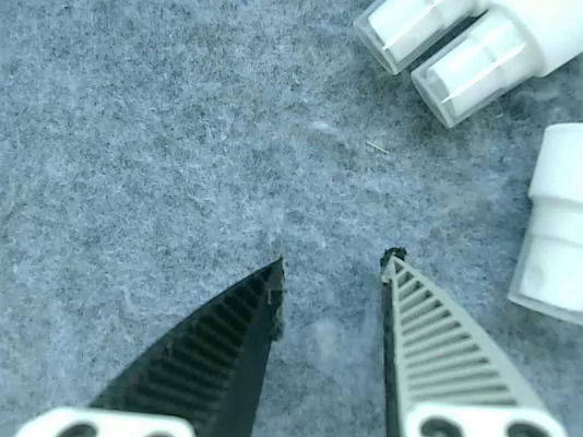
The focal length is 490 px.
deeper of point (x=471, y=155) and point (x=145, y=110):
Point (x=145, y=110).
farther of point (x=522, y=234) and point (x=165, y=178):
Point (x=165, y=178).
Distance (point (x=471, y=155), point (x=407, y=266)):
3.2 cm.
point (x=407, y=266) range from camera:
12.0 cm.
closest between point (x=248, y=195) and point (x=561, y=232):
Point (x=561, y=232).
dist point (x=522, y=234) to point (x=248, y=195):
7.0 cm.
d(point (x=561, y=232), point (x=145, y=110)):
11.3 cm.
